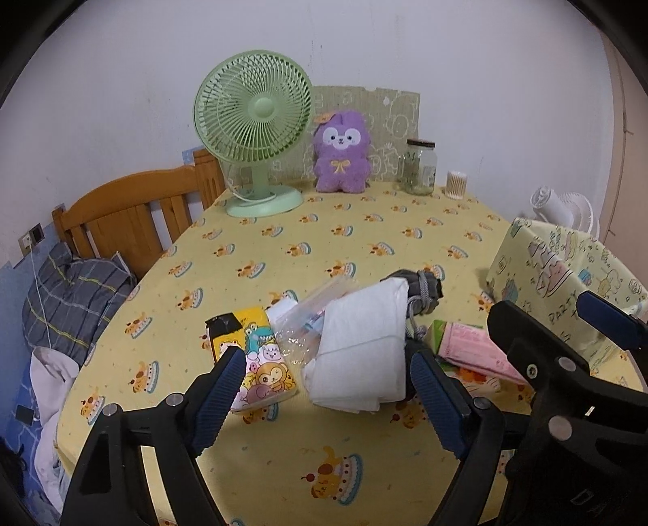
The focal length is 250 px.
Pixel (242, 145) appears at a camera distance of 345 millimetres.
The depth of pixel (398, 440) is 141 millimetres.
The distance of pixel (406, 291) from pixel (503, 150) is about 769 millimetres.
Given pixel (406, 291) and pixel (365, 75), the farther one from the lens is pixel (365, 75).
The distance between the lens and pixel (503, 150) is 563 millimetres.
In camera coordinates, pixel (485, 363) has a depth of 153 millimetres.
The distance between the lens and pixel (250, 473) is 123 millimetres.
